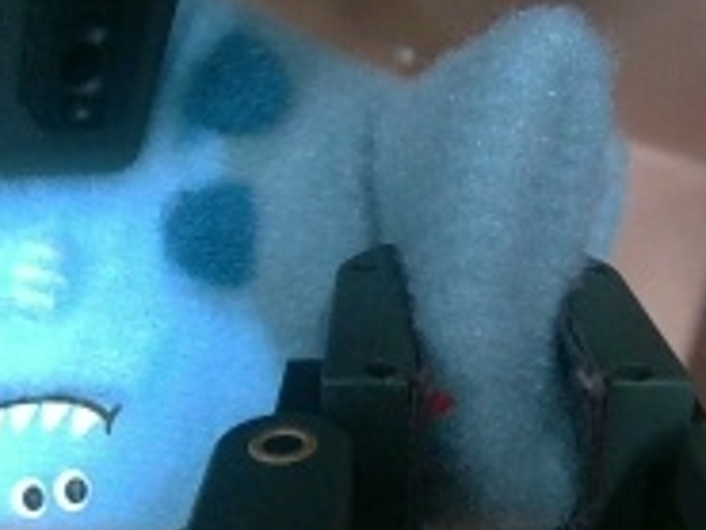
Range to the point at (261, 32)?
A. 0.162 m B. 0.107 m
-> B
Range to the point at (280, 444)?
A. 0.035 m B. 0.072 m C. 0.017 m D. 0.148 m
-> B
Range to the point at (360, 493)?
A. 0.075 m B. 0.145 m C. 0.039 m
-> A
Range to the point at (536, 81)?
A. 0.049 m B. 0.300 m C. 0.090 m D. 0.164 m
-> C
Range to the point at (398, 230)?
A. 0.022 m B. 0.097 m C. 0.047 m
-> B
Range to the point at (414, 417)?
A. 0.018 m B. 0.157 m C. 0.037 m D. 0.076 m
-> D
